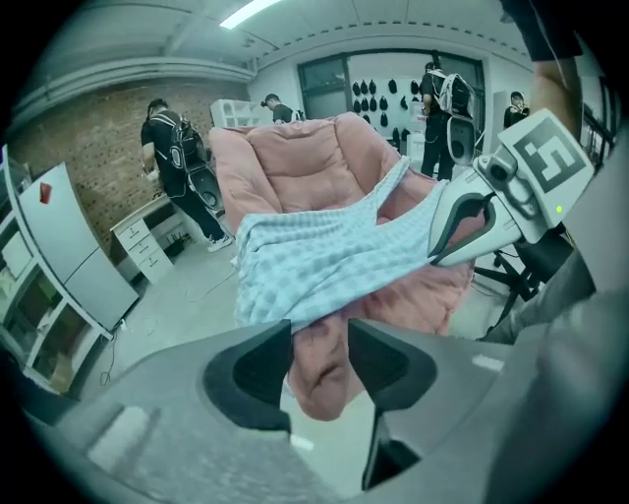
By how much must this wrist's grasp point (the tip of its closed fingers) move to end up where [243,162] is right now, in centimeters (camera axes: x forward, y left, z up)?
(24.3, 21.2, 28.2)

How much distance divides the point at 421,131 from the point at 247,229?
2861 mm

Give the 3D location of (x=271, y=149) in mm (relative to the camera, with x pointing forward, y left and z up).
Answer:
(450, 159, 337)

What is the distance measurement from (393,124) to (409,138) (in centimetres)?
67.1

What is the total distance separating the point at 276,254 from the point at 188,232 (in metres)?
2.520

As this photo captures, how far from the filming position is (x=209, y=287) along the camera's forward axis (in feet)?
3.359

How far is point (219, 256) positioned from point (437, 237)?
5.411 feet

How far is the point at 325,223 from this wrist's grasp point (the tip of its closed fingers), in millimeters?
271

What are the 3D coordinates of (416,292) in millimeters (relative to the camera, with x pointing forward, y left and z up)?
(311, -238, -113)

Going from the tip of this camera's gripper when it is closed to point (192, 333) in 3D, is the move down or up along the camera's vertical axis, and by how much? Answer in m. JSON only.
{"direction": "down", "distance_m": 0.515}

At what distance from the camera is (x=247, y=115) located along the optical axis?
2150mm

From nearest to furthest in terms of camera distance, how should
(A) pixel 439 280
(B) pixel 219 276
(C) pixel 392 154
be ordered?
(A) pixel 439 280
(C) pixel 392 154
(B) pixel 219 276

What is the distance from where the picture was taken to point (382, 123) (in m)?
2.247

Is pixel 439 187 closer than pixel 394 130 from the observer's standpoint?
Yes

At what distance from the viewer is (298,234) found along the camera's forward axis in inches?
10.54

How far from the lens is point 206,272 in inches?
46.36

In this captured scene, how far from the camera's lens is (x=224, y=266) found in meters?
1.210

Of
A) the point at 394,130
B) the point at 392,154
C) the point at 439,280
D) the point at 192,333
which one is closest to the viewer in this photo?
the point at 439,280

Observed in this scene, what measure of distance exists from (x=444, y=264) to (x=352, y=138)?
0.630 meters

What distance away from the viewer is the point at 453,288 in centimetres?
29.1

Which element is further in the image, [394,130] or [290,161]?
[394,130]

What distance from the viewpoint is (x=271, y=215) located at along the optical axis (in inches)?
11.12

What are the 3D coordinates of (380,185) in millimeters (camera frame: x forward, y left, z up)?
(451, -210, 201)

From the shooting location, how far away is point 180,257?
146.9cm

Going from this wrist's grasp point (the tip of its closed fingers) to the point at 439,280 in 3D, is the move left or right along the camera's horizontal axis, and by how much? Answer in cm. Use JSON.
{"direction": "right", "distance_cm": 31.3}

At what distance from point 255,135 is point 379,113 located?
10.136 feet

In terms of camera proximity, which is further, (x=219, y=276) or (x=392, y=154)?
(x=219, y=276)
